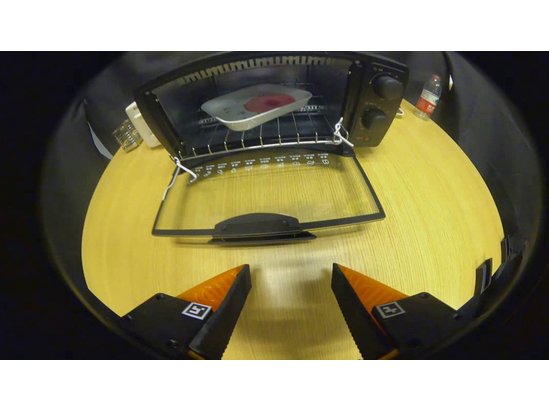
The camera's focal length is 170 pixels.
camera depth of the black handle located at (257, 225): 137 millimetres
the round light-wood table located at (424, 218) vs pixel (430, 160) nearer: the round light-wood table located at (424, 218)
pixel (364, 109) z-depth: 138 millimetres
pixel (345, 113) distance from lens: 150 millimetres
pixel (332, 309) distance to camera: 117 millimetres
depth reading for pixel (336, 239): 158 millimetres
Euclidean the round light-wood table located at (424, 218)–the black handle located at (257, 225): 202 millimetres
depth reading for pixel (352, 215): 168 millimetres
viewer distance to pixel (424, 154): 209 millimetres
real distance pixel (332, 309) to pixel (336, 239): 82 millimetres
